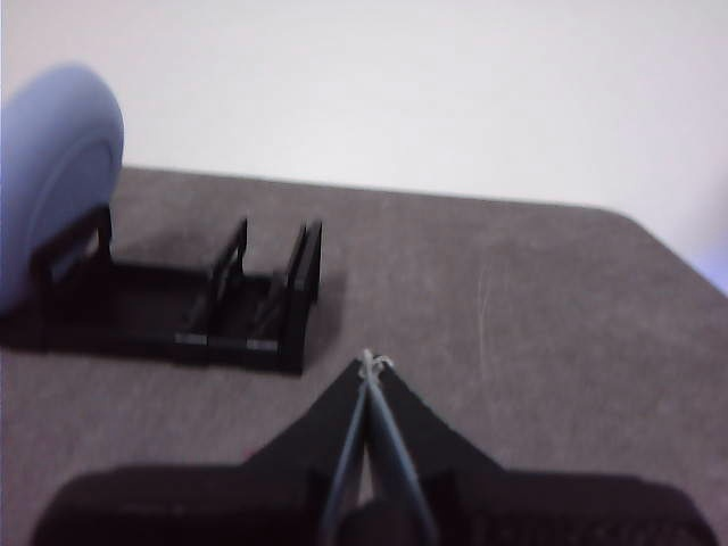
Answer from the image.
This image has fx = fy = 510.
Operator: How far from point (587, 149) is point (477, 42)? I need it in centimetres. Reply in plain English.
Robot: About 22.4 cm, straight-line.
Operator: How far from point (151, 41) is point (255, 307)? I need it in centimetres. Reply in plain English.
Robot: About 46.0 cm, straight-line.
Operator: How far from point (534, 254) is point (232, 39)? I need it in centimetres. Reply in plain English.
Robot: About 48.0 cm, straight-line.
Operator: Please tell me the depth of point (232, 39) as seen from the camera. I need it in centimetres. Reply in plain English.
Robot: Close to 68.2 cm.
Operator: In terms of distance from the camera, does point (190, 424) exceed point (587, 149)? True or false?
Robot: false
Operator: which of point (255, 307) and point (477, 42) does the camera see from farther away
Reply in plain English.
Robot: Looks like point (477, 42).
